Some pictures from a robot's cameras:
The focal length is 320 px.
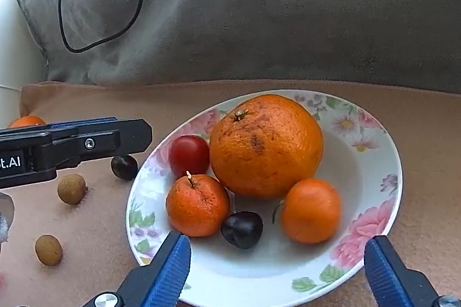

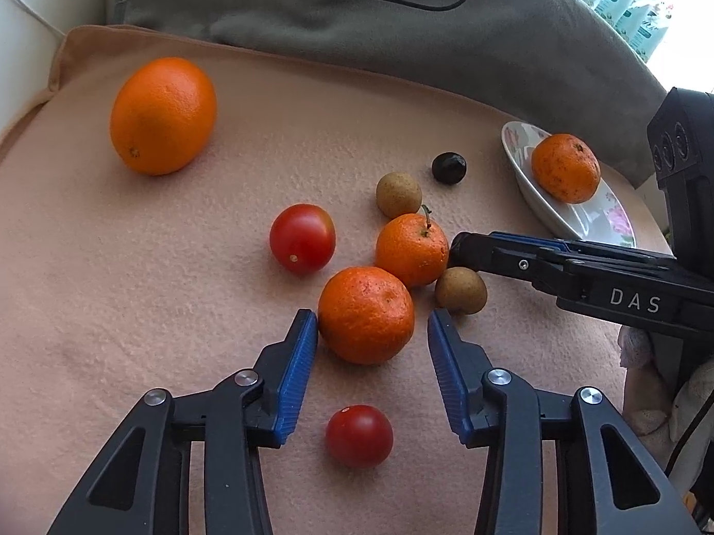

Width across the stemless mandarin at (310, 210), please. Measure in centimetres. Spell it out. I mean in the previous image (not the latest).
Three centimetres.
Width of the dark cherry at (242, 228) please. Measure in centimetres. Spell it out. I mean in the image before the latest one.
Two centimetres.
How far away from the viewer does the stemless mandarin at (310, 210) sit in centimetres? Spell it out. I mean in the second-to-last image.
Sixteen centimetres.
